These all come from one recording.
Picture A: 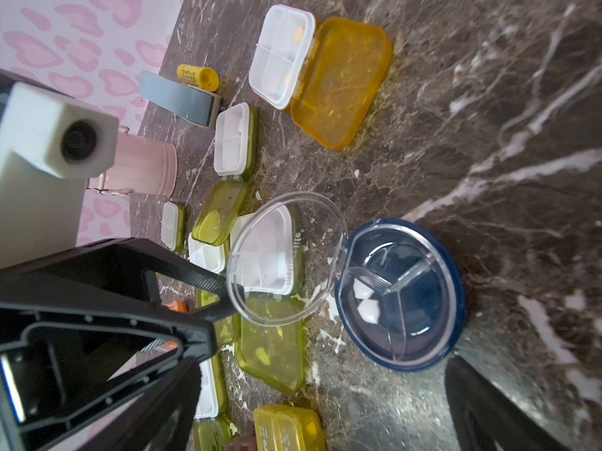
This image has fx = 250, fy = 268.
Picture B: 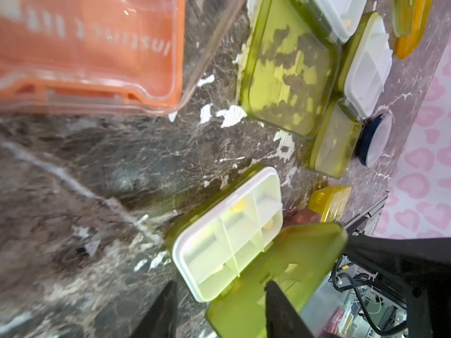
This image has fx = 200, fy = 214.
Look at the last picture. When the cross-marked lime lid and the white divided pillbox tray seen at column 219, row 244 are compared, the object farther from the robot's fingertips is the cross-marked lime lid.
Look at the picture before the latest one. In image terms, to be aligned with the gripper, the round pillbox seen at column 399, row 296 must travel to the left.
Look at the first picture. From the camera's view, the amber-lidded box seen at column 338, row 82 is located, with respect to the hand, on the right.
